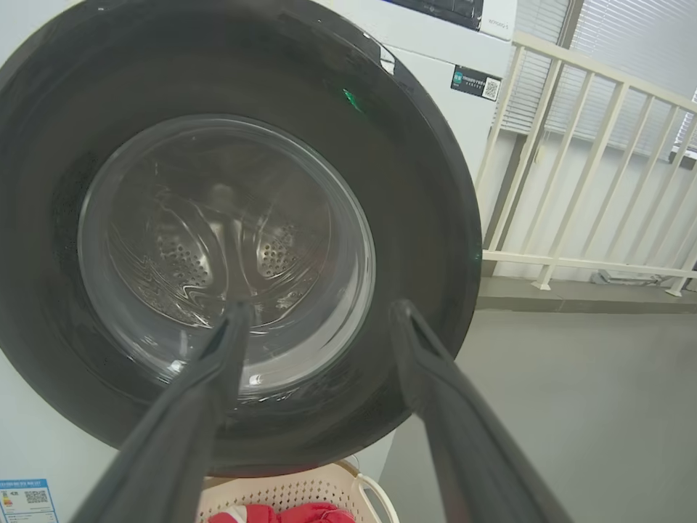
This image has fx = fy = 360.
| pixel 30,139/pixel 51,477 farther from lens | Pixel 51,477. |
| pixel 674,43/pixel 447,317 farther from lens | Pixel 674,43. |
| dist pixel 67,346 to pixel 30,139 | 20.3 cm. |
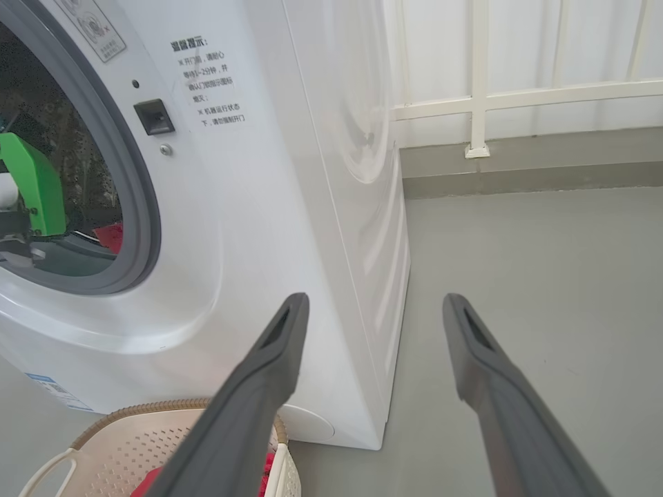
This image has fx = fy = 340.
| pixel 589,394/pixel 641,41 farther from lens | Pixel 641,41. |
| pixel 381,264/pixel 549,240 farther from lens | Pixel 549,240. |
| dist pixel 641,41 to pixel 549,240 | 55.2 cm. |
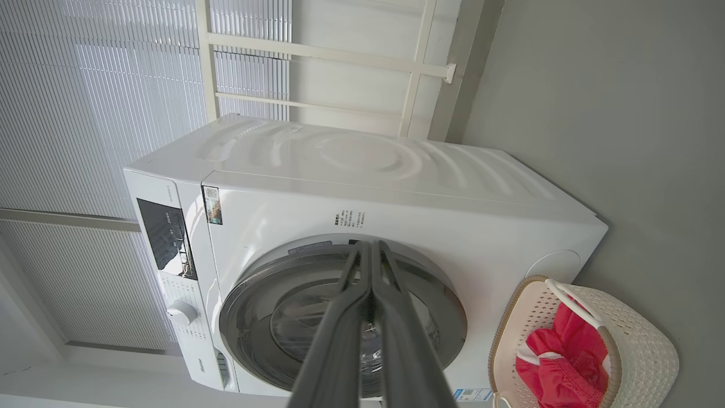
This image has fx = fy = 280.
| pixel 582,381/pixel 628,226 farther from lens | Pixel 628,226. |
| pixel 649,17/pixel 129,336 farther from lens | Pixel 129,336. |
| dist pixel 148,300 to pixel 628,226 | 228.2 cm. |
